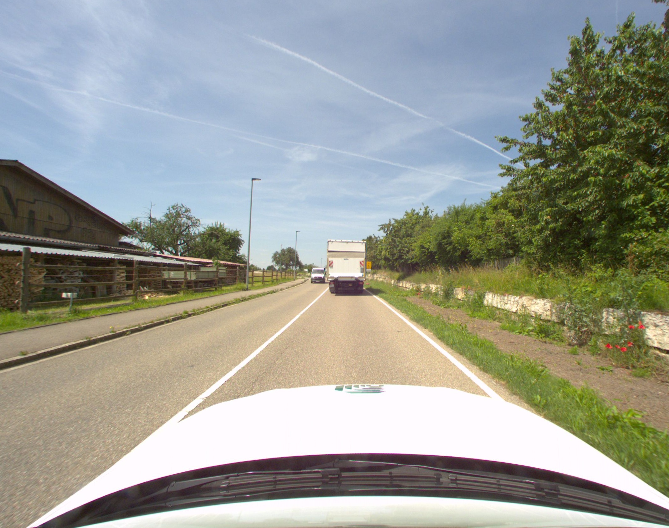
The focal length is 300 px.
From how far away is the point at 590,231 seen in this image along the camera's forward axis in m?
8.21

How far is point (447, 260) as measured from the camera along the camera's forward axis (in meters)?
21.0

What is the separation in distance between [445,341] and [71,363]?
6793mm

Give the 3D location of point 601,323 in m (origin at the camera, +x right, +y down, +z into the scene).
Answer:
(5.21, 1.14, 5.50)

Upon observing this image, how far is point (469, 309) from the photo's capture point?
11.2 metres

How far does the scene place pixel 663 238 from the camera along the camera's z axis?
5.96 metres

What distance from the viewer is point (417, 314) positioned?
32.0ft

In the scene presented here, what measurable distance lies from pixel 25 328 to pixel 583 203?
13.7 meters

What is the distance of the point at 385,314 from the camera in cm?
1072

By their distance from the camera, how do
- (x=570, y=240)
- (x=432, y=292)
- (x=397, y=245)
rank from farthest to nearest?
(x=397, y=245), (x=432, y=292), (x=570, y=240)

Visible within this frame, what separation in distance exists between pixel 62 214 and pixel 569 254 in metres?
26.6

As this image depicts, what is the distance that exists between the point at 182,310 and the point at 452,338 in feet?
30.5

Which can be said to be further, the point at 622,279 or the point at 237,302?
the point at 237,302

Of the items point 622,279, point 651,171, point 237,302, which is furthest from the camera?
point 237,302

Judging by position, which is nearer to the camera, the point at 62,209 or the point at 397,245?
the point at 62,209

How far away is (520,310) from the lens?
27.1ft

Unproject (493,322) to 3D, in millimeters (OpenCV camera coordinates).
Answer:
(5005, 1814, 9067)

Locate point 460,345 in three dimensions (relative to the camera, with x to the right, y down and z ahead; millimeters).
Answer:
(2479, 1572, 5692)

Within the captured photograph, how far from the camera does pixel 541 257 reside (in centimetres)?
999

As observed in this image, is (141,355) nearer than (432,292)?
Yes

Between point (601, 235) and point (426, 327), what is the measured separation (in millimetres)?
5135

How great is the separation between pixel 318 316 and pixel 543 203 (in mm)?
8624

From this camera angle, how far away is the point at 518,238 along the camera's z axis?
35.9ft
